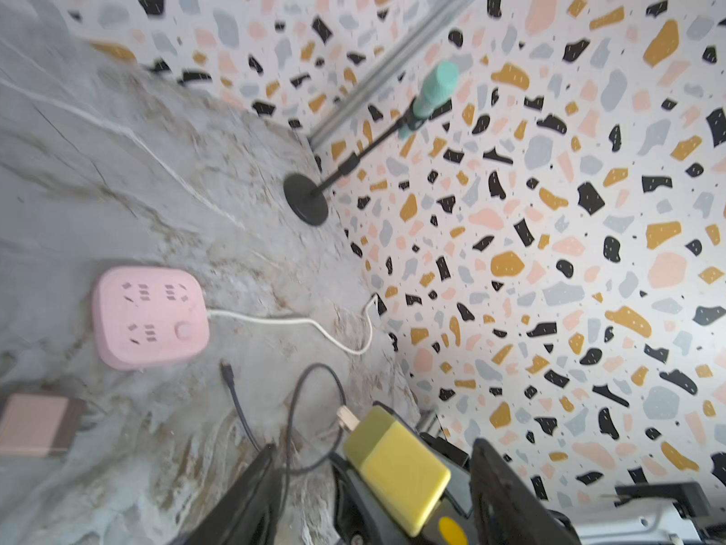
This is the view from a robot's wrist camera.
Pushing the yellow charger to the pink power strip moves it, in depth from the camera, farther
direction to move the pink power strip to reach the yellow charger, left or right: right
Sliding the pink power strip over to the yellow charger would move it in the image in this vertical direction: down.
